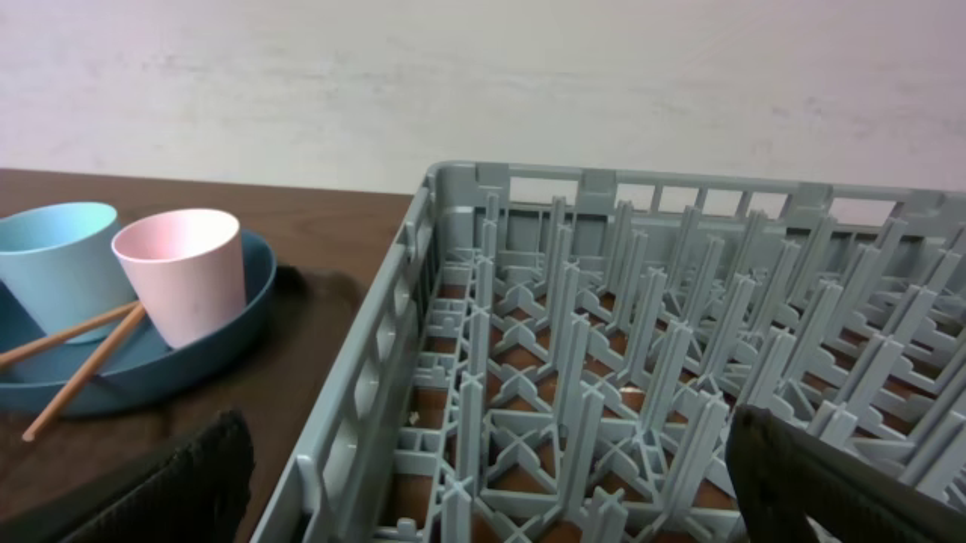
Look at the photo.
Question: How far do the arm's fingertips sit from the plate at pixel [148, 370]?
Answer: 264 mm.

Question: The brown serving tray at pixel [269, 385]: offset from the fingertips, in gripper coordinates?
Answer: 142 mm to the left, 136 mm down and 193 mm forward.

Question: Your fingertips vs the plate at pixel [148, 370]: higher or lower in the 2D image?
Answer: Lower.

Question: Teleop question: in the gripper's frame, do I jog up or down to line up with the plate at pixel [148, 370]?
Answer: Down.

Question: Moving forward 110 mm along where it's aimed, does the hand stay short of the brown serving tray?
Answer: Yes.

